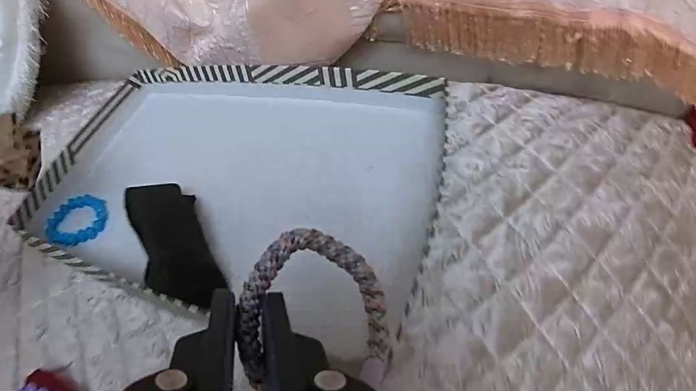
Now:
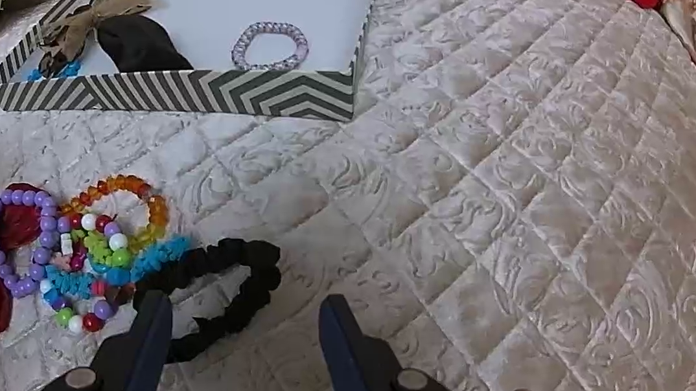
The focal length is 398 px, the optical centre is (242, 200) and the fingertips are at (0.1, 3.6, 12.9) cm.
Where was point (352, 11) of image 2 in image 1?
[413, 195]
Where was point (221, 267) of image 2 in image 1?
out of view
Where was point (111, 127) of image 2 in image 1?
[136, 321]
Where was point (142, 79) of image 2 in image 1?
[167, 299]
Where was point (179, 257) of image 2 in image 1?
out of view
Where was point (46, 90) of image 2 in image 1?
[69, 261]
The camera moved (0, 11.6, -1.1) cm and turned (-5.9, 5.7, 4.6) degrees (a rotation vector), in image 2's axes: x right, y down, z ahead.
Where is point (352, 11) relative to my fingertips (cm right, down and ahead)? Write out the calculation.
In image 1: (413, 195)
Lens distortion: too large to triangulate
Estimated depth: about 26.8 cm
Right of the camera: about 8.3 cm
Down from the camera: about -14.3 cm
Offset = (right, down, depth) - fingertips = (8.3, -14.3, 26.8) - (0.1, 3.6, 12.9) = (8.2, -17.9, 13.9) cm
Would closing now pinch that exact spot? no
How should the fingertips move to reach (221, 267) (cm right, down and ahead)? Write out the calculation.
In image 1: out of view, so can't triangulate
Estimated depth: about 17.5 cm
Right of the camera = (x - centre x) * depth / focal length = (221 - 242) * 17.5 / 398 = -0.9 cm
Down from the camera = (y - centre y) * depth / focal length = (267 - 200) * 17.5 / 398 = 2.9 cm
Offset = (right, down, depth) - fingertips = (-0.9, 2.9, 17.5) - (0.1, 3.6, 12.9) = (-1.0, -0.7, 4.6) cm
Would closing now pinch that exact spot? no
